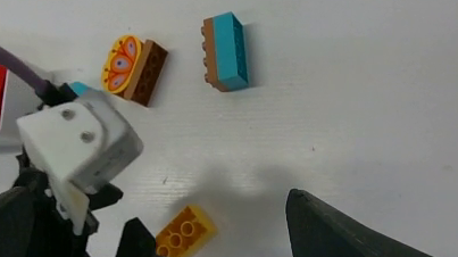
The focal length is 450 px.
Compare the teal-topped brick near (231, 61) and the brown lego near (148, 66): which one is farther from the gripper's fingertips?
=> the brown lego
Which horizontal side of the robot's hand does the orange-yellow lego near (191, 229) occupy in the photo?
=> right
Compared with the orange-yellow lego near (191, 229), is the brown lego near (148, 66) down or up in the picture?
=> up
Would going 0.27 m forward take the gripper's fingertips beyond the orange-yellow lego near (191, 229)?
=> yes
